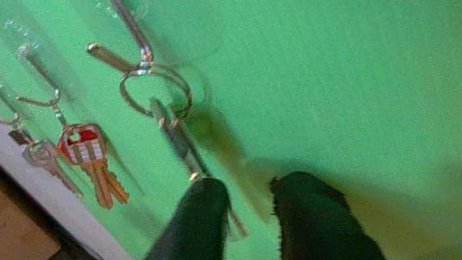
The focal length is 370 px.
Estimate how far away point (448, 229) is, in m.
0.084
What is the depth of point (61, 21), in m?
0.125
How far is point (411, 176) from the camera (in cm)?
8.0
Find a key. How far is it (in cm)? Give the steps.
Pixel: (81, 144)
Edges: (73, 125), (108, 207)
Apparent size = √((108 − 73)² + (207 − 125)²) = 89 px
Physical size ≈ 4.8 cm
Depth = focal length × physical size ÷ apparent size = 370 × 4.8 ÷ 89 = 20.0 cm
